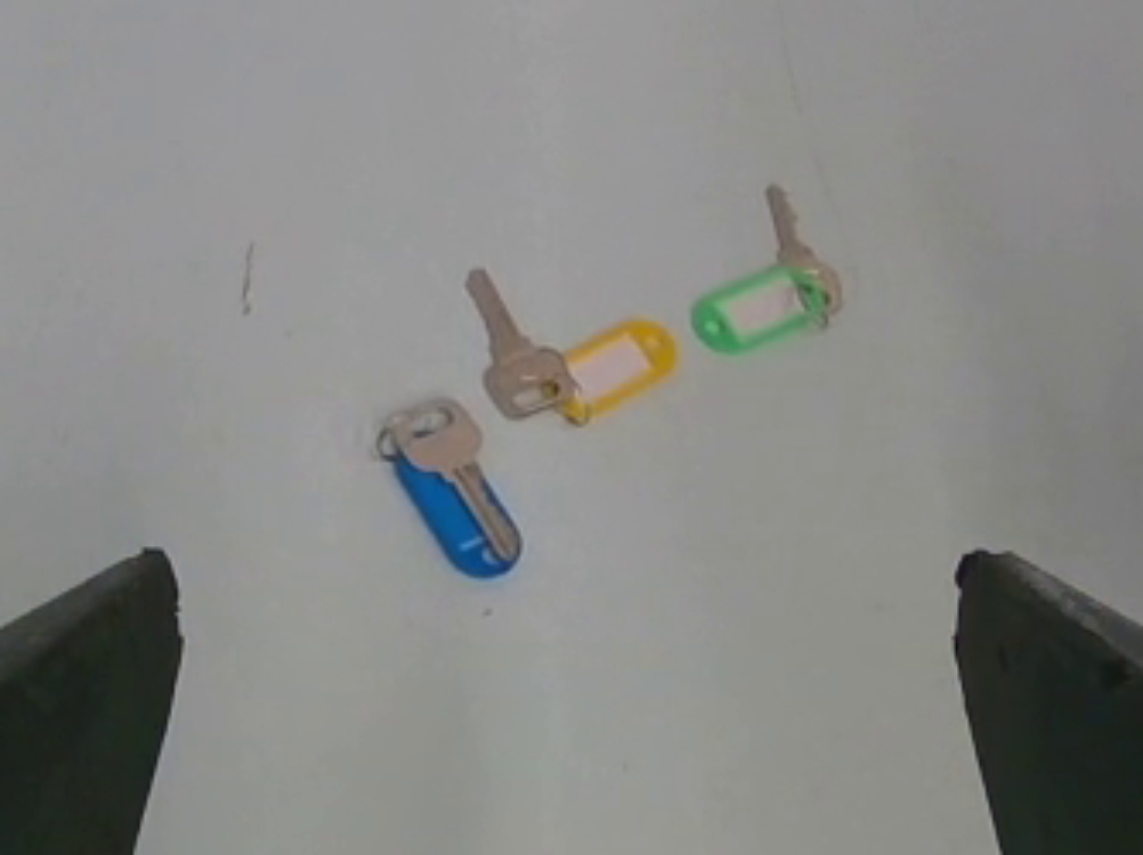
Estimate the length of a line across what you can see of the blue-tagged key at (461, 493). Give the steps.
Physical size ≈ 5.7 cm
Edges: (408, 407), (509, 570)
Size in pixels = √((509 - 408)² + (570 - 407)²) = 192 px
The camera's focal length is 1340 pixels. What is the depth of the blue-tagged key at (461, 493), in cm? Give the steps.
Distance = focal length × physical size / size in pixels = 1340 × 5.7 / 192 = 39.8 cm
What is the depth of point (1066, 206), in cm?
50.6
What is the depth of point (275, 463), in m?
0.373
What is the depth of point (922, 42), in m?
0.526
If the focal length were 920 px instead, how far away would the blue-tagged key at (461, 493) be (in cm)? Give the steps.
Distance = focal length × physical size / size in pixels = 920 × 5.7 / 192 = 27.3 cm
